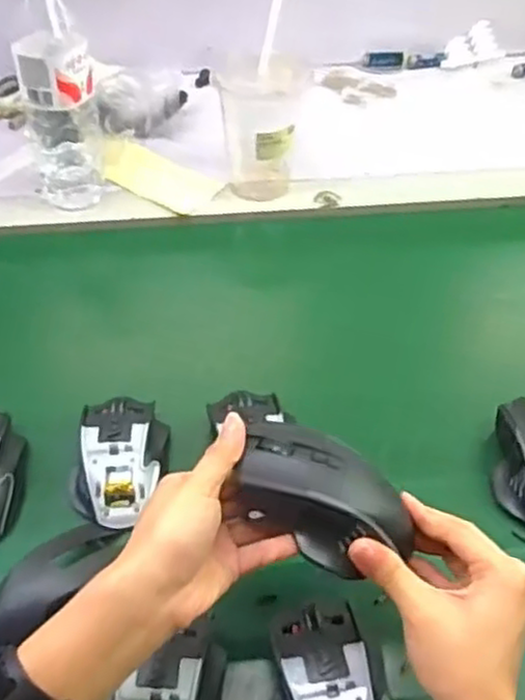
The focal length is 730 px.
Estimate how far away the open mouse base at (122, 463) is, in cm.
57.6
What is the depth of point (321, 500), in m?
0.401
